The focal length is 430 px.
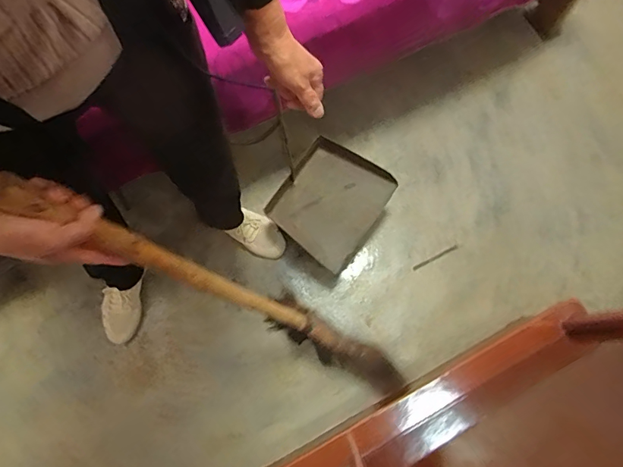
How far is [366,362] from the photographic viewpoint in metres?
1.072

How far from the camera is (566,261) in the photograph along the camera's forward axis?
1.161 meters

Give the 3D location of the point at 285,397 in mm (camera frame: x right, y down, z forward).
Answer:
(-65, 424, 1104)

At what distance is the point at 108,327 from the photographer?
1.157 m

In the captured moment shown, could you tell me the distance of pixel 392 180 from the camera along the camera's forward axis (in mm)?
1087

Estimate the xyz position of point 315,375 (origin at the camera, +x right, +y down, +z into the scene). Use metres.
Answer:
(0.012, 0.370, 1.106)

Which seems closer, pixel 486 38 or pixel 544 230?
pixel 544 230

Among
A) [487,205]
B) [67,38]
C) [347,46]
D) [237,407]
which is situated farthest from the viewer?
[487,205]

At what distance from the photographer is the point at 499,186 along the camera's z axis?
4.082ft

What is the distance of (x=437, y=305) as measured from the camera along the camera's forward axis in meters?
1.137

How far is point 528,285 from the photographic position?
113.8cm

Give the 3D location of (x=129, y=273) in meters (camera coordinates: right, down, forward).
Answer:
(-0.455, 0.100, 1.093)

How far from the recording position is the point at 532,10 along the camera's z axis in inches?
54.11

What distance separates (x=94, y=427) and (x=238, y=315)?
44.8cm

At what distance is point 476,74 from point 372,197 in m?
0.585

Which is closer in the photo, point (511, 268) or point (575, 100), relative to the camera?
point (511, 268)

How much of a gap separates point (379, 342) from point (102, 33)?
954mm

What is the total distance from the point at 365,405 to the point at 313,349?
19.5 cm

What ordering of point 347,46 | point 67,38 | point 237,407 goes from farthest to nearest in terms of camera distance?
point 237,407
point 347,46
point 67,38

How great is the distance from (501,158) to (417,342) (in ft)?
2.015

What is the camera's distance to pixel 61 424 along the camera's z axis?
1114 mm

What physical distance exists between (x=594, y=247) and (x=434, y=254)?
455 mm

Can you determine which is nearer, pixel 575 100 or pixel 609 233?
pixel 609 233
